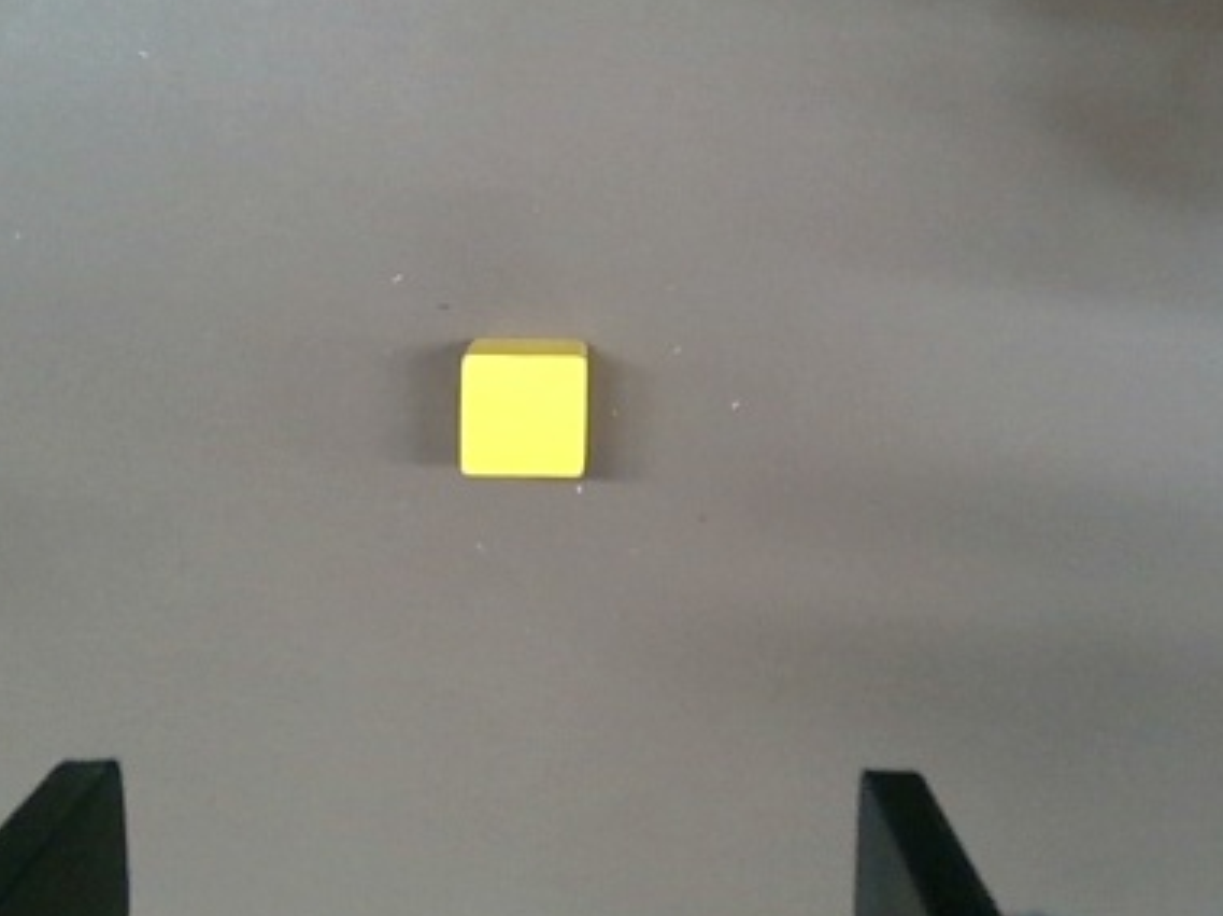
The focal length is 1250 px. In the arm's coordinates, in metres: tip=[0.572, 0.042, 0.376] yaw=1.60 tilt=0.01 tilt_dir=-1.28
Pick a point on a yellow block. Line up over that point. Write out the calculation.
Yellow block: at (524, 382)
Going straight down, the gripper lands at: (559, 394)
Offset right in the image ≈ -0.014 m
Offset up in the image ≈ 0.004 m
Image right, in the arm's axes = (cos(yaw), sin(yaw)) = (cos(1.60), sin(1.60)) = (-0.029, 1.000)
Image up, in the arm's axes = (-sin(yaw), cos(yaw)) = (-1.000, -0.029)
Move = offset right × image right + offset up × image up = -0.014 × (-0.029, 1.000) + 0.004 × (-1.000, -0.029) = (-0.004, -0.014) m
Goal = tip + move = (0.572, 0.042) + (-0.004, -0.014) = (0.568, 0.028) m
Distance to move = √((-0.004)² + (-0.014)²) = 0.015 m
Lined up to begin with (within 0.02 m)? 0.015 < 0.02, so yes
